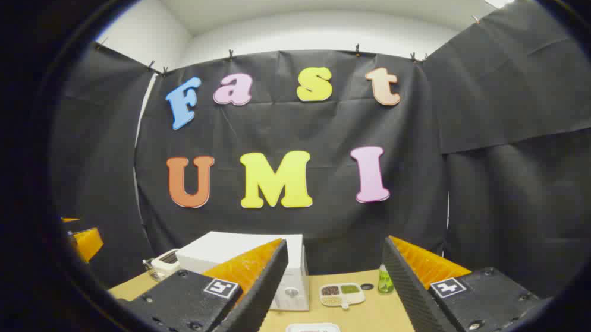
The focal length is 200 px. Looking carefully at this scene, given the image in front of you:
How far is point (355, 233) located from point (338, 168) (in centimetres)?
37.7

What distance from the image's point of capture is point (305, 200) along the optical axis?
0.896 m

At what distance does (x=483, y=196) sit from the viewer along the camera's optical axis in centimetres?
50.8

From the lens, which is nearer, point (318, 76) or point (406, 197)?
point (406, 197)

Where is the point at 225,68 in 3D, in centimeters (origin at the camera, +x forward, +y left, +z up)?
(98.8, 46.5, 67.5)

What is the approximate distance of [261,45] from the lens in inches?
42.40

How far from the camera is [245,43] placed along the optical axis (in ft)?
3.492

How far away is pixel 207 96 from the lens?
960 millimetres

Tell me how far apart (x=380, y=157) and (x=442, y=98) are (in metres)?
0.546

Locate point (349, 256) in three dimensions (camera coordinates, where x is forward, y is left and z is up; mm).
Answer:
(826, -251, -517)

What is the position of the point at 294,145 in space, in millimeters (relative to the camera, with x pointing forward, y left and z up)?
(942, 9, 114)

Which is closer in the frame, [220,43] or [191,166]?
[191,166]

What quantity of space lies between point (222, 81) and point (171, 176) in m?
0.677

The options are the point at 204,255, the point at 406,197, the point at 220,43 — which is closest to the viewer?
the point at 204,255

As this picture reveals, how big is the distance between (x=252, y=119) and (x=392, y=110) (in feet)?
2.462

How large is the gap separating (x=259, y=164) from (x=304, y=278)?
63.0cm

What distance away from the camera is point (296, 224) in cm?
88.1

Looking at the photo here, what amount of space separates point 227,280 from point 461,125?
3.429ft

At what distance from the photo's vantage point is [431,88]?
83.3cm

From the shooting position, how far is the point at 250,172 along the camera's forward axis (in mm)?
941

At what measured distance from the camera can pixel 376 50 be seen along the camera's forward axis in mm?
965

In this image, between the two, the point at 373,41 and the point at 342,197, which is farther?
the point at 373,41

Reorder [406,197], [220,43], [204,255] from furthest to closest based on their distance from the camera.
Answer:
1. [220,43]
2. [406,197]
3. [204,255]
